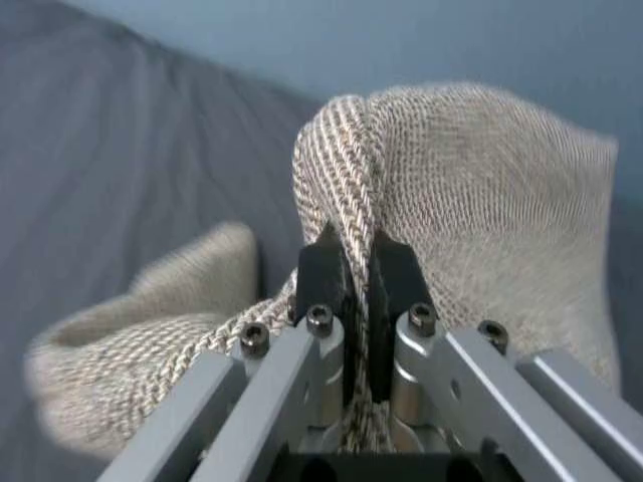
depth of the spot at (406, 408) 9.4 cm.
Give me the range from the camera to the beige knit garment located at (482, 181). 19.0 cm.
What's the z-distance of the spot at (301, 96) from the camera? 51.0 cm.
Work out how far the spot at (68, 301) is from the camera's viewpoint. 34.9 cm.
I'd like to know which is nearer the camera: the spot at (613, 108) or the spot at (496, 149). The spot at (496, 149).
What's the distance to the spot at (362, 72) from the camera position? 44.6 cm.
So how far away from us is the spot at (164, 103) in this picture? 48.5 cm.
